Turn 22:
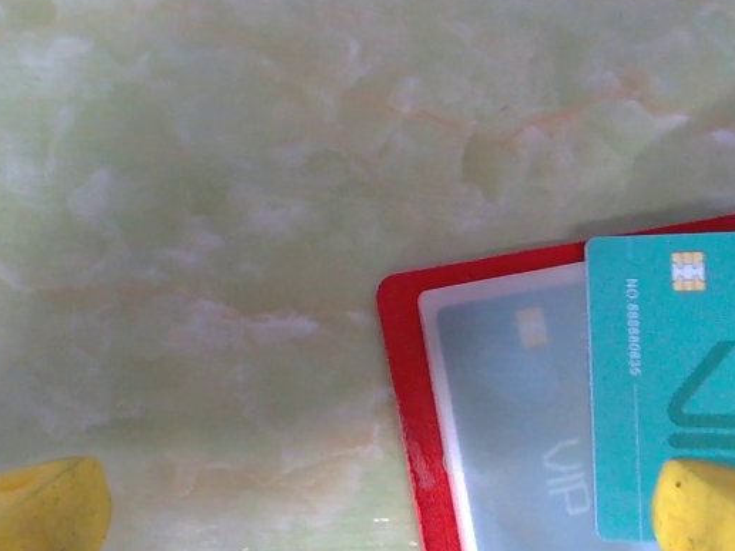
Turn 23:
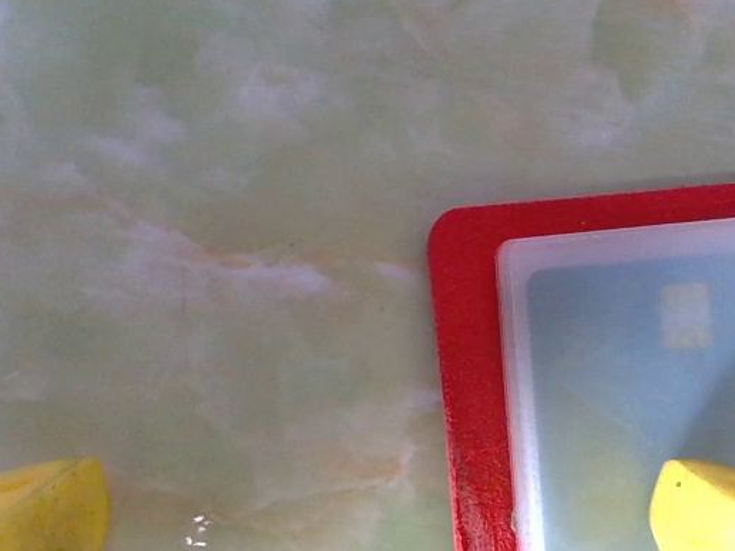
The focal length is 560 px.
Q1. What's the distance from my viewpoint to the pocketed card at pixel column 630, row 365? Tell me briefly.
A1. I'd estimate 3.9 in.

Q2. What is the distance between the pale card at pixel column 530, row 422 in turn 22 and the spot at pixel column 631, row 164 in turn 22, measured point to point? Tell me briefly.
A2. Estimated: 3.4 in.

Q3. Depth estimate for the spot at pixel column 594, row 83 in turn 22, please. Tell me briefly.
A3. About 6.8 in.

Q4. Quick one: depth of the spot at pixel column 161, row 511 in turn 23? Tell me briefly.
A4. It's roughly 3.8 in from the lens.

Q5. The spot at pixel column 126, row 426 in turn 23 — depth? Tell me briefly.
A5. Maybe 3.8 in.

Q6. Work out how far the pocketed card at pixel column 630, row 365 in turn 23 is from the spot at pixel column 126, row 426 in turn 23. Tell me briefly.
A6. Around 3.5 in.

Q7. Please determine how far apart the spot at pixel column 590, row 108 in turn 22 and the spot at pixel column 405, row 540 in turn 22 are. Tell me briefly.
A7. Approximately 5.5 in.

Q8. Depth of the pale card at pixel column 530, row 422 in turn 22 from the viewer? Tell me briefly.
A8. Estimated at 6.4 in.

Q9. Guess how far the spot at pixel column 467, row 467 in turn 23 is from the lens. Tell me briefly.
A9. It's 3.9 in away.

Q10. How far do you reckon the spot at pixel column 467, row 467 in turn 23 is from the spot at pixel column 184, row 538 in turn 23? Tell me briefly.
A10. Around 2.0 in, point to point.

